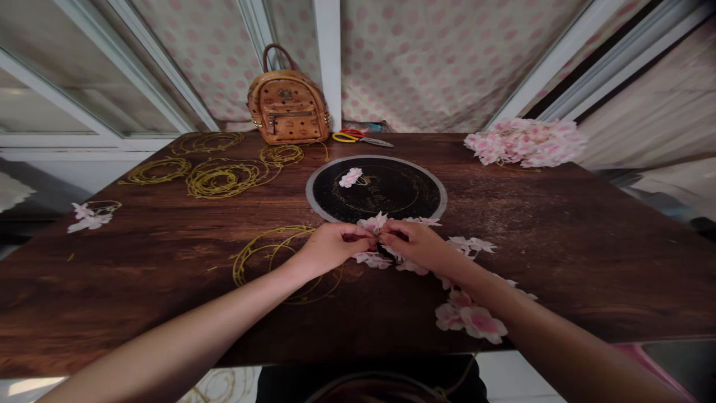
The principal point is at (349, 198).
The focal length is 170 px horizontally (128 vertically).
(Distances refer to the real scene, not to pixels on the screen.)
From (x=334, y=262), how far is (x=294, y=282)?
51 mm

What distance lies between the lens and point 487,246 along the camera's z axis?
278mm

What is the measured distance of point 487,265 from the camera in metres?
0.281

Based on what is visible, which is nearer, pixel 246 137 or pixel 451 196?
pixel 451 196

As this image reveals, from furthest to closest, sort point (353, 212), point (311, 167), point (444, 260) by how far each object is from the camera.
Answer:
point (311, 167)
point (353, 212)
point (444, 260)

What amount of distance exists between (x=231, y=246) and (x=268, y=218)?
8.1 centimetres

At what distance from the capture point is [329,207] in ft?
1.170

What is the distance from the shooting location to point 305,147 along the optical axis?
525mm

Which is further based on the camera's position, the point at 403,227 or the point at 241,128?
the point at 241,128

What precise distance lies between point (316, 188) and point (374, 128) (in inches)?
19.01

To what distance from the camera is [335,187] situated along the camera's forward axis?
0.398m

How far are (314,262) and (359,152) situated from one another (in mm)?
419

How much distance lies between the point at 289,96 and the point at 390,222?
47.4cm

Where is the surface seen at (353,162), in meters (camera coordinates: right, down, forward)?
(0.011, -0.130, 0.469)

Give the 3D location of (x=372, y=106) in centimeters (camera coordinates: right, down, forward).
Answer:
(8.5, -45.9, 65.1)

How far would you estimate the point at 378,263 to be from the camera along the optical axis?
0.835 feet

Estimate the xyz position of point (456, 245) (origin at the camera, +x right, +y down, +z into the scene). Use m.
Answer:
(0.173, 0.100, 0.282)

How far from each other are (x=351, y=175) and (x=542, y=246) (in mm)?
388

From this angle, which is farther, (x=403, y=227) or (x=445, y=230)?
(x=445, y=230)

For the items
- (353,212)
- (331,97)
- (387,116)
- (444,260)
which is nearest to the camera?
(444,260)

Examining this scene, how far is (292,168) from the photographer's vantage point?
0.442 m

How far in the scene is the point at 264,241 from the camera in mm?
299

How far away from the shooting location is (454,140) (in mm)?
596
